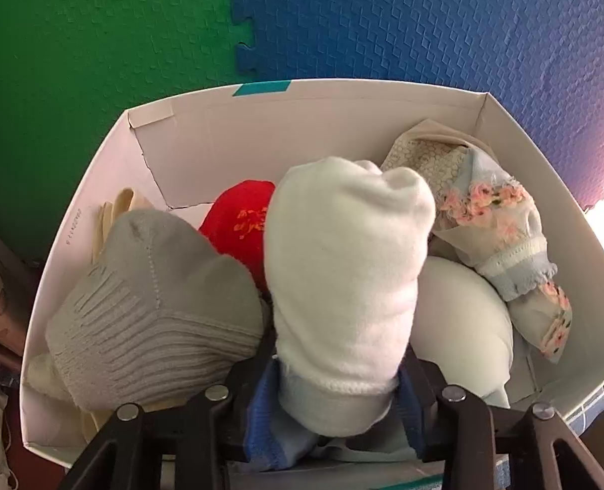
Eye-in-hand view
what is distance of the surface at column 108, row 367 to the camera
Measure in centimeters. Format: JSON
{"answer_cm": 8.3}
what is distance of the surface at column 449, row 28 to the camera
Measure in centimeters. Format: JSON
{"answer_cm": 29.1}
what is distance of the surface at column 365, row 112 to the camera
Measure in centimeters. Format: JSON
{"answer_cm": 21.2}
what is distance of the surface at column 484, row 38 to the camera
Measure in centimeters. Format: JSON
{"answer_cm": 29.5}
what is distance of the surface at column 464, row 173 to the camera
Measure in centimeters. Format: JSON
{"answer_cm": 14.7}
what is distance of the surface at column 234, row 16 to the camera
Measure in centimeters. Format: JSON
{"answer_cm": 28.0}
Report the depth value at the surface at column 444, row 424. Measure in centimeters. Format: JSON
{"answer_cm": 6.3}
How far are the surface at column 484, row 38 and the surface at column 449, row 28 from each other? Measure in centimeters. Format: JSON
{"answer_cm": 5.8}
